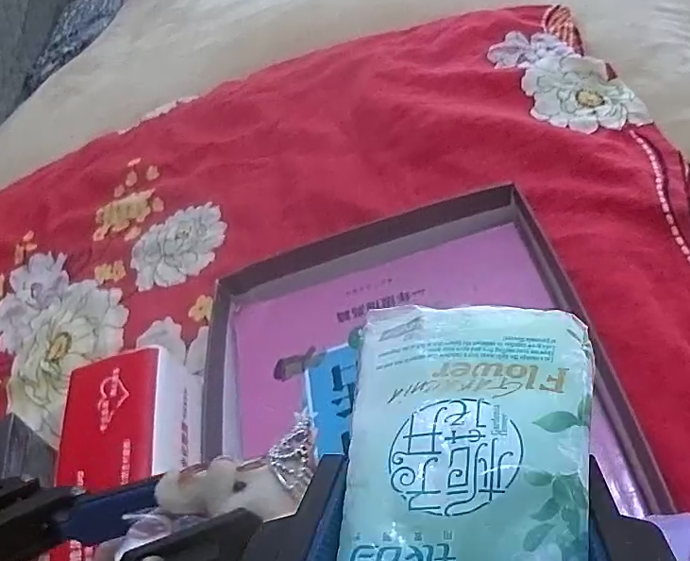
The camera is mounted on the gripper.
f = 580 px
Compare the depth of the surface at (166, 491) and the soft tissue pack near (471, 467); which is closer to the camera? -> The soft tissue pack near (471, 467).
How far is the surface at (513, 484) from me, looking through this camera? A rough figure will do. -> Roughly 0.09 m.
What is the true 3D distance from the surface at (406, 70) to the soft tissue pack near (471, 467)? A rough figure will do. -> Roughly 0.55 m.
How far off is the surface at (89, 544) from whoever took this picture? A rough figure will do. -> Roughly 0.19 m.
Depth reading at the surface at (517, 432)? A rough figure will do. -> Roughly 0.10 m.
